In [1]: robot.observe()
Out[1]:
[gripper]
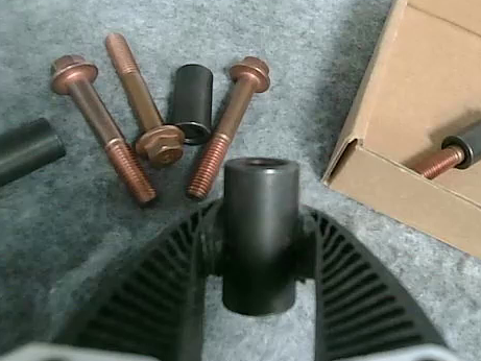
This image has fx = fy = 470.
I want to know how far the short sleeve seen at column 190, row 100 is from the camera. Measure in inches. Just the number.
7.9
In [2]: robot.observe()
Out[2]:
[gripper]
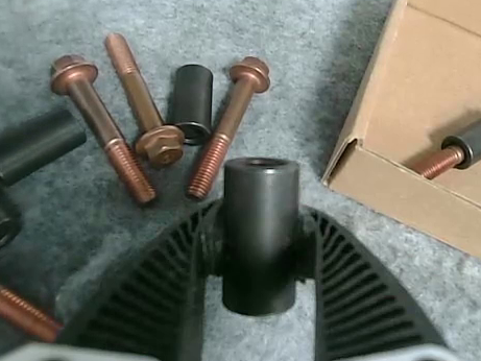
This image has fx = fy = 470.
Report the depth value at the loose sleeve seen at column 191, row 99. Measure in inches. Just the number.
7.9
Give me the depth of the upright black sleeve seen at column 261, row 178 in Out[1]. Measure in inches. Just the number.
4.5
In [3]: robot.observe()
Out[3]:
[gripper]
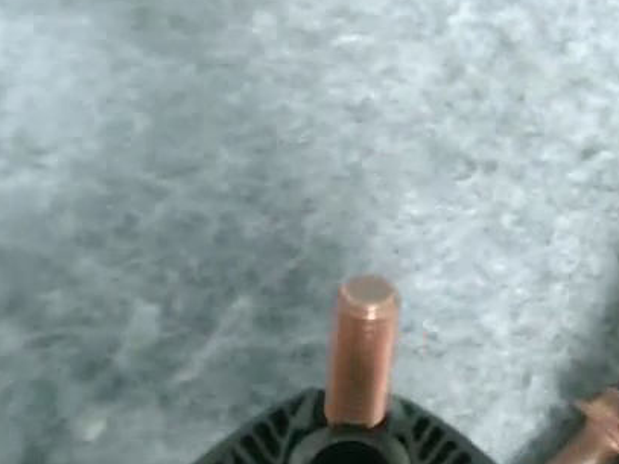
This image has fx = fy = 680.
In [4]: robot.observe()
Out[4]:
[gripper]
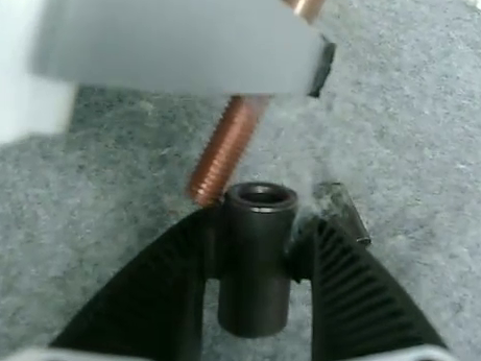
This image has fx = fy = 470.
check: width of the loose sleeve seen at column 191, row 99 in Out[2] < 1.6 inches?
yes
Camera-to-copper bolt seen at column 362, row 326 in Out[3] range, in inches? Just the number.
3.8
